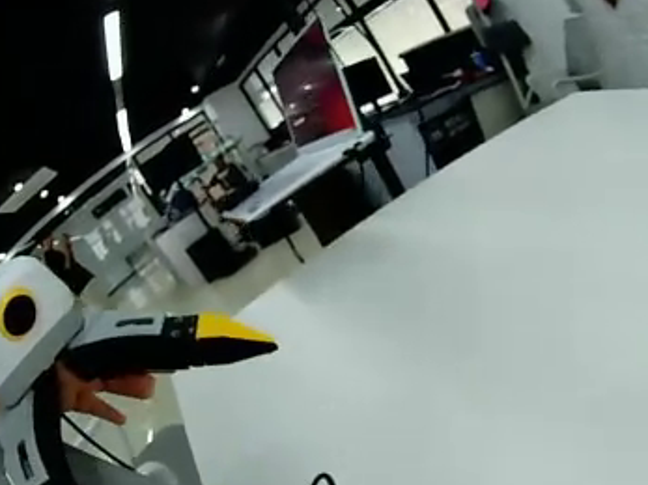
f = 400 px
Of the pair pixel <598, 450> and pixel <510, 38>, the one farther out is pixel <510, 38>.
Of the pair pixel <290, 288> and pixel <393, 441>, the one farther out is pixel <290, 288>.
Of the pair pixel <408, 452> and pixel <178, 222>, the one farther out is pixel <178, 222>.
